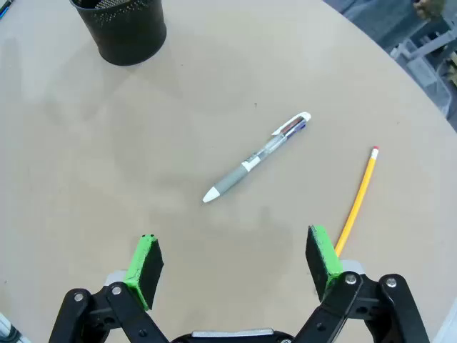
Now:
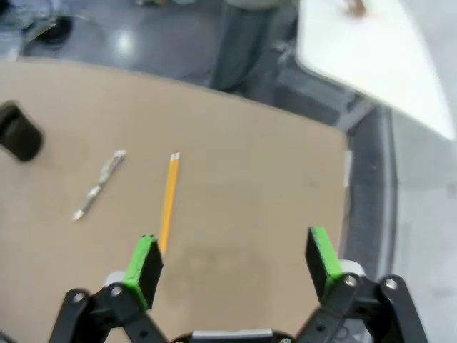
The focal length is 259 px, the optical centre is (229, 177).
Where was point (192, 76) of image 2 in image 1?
hidden
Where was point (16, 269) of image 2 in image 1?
[56, 248]
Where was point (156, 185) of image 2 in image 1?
[341, 186]
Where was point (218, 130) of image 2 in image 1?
[415, 139]
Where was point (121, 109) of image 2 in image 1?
[307, 48]
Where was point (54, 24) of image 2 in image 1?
out of view
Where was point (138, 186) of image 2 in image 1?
[318, 180]
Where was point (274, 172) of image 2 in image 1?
[444, 214]
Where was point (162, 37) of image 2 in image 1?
out of view
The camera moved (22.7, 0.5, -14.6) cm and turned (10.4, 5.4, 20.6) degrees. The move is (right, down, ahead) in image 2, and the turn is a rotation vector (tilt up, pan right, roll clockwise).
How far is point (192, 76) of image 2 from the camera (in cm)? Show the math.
Same point in image 1: hidden, so can't triangulate
Estimated depth ≈ 160.4 cm
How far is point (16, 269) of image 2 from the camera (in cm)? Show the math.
Same point in image 1: (56, 248)
Lens distortion: too large to triangulate
Estimated depth ≈ 32.6 cm
